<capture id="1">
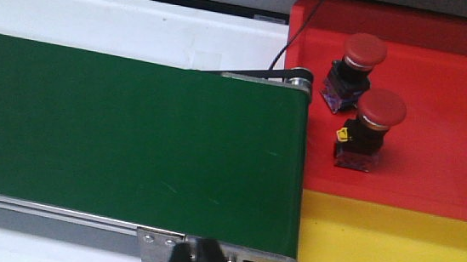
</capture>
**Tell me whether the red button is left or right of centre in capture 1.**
Right

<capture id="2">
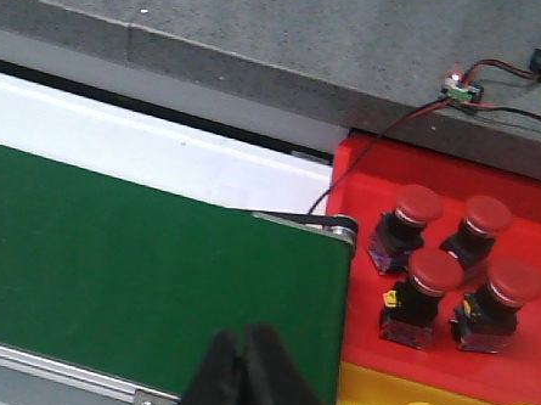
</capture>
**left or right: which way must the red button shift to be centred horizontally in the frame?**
Left

